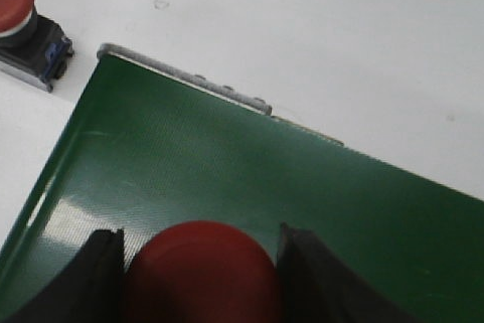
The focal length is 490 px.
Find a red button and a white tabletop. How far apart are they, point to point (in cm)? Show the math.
Red button: at (202, 308), depth ≈ 11.1 cm
White tabletop: at (349, 30), depth ≈ 29.8 cm
Gap across the image ≈ 14.0 cm
Depth gap = 29.8 - 11.1 = 18.7 cm
Straight-line distance = sqrt(gap across the image^2 + depth gap^2) = sqrt(14.0^2 + 18.7^2) = 23.4 cm
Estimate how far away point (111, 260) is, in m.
0.109
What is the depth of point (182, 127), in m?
0.205
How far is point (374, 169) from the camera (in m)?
0.203
